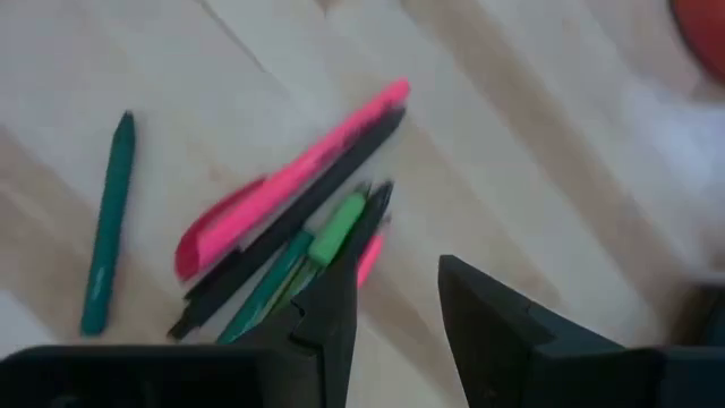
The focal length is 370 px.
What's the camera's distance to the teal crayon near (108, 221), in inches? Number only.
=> 5.6
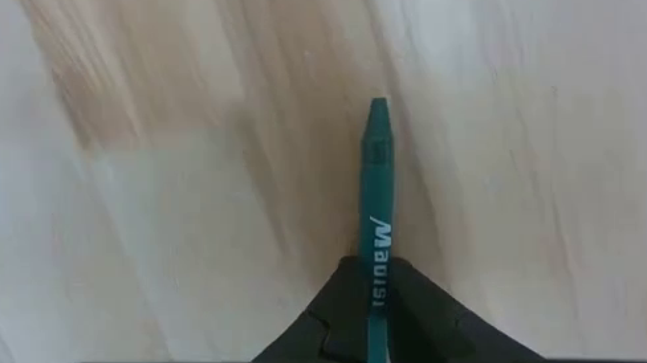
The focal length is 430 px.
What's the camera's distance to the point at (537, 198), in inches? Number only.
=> 4.2
